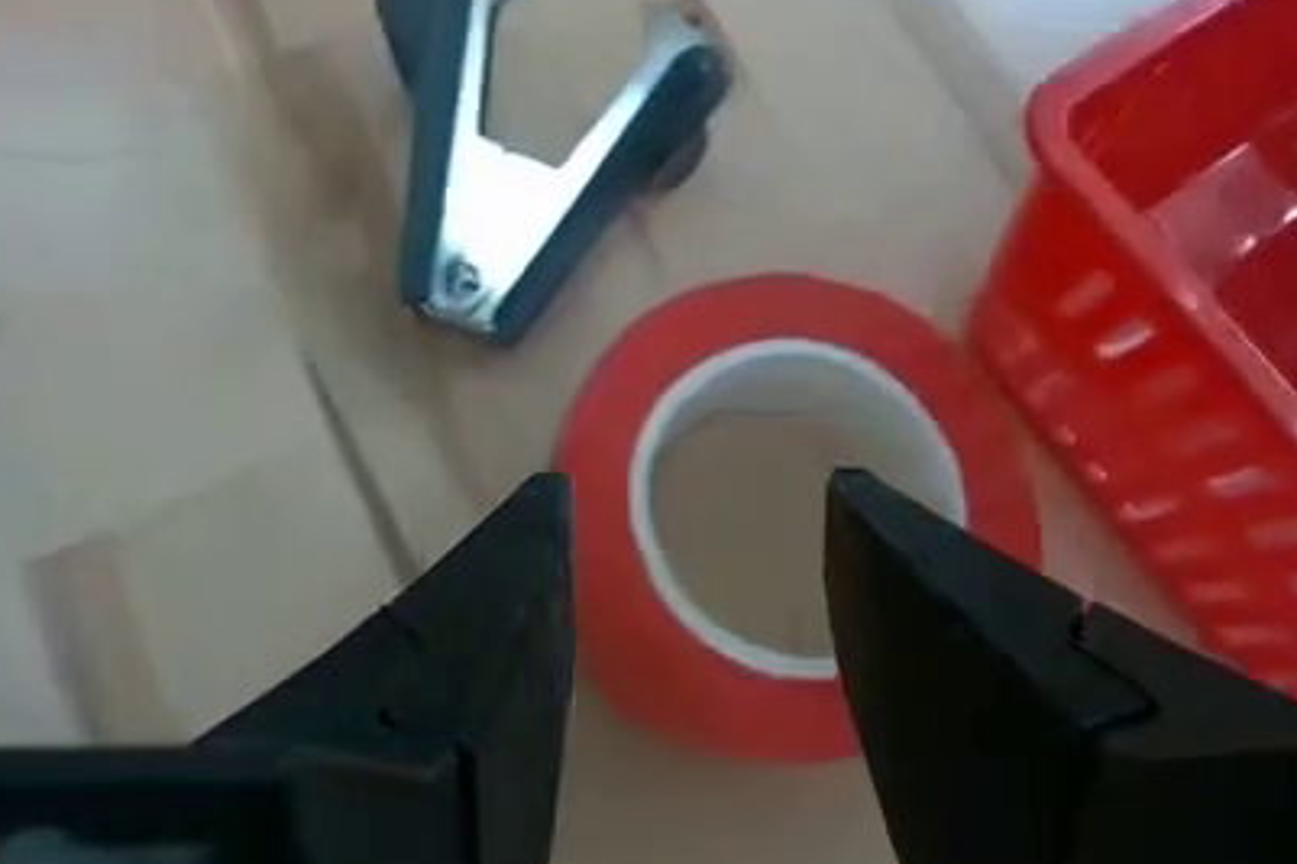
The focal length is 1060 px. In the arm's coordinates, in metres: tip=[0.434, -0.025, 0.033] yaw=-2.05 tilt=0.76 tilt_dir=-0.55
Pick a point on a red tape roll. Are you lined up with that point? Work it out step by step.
Red tape roll: at (774, 503)
Where the gripper would land, going straight down: (695, 566)
Offset right in the image ≈ 0.015 m
Offset up in the image ≈ 0.013 m
Image right, in the arm's axes = (cos(yaw), sin(yaw)) = (cos(-2.05), sin(-2.05)) = (-0.461, -0.887)
Image up, in the arm's axes = (-sin(yaw), cos(yaw)) = (0.887, -0.461)
Move = offset right × image right + offset up × image up = 0.015 × (-0.461, -0.887) + 0.013 × (0.887, -0.461) = (0.005, -0.019) m
New position = tip + move = (0.434, -0.025) + (0.005, -0.019) = (0.439, -0.044) m
Distance to move = √(0.005² + (-0.019)²) = 0.01965 m
Lined up (within 0.02 m)? 0.01965 < 0.02, so yes
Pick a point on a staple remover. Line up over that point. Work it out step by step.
Staple remover: at (515, 160)
Where the gripper would land, going straight down: (695, 566)
Offset right in the image ≈ -0.025 m
Offset up in the image ≈ 0.058 m
Image right, in the arm's axes = (cos(yaw), sin(yaw)) = (cos(-2.05), sin(-2.05)) = (-0.461, -0.887)
Image up, in the arm's axes = (-sin(yaw), cos(yaw)) = (0.887, -0.461)
Move = offset right × image right + offset up × image up = -0.025 × (-0.461, -0.887) + 0.058 × (0.887, -0.461) = (0.063, -0.005) m
New position = tip + move = (0.434, -0.025) + (0.063, -0.005) = (0.497, -0.030) m
Distance to move = √(0.063² + (-0.005)²) = 0.063 m
Already lined up (within 0.02 m)? 0.063 ≥ 0.02, so no
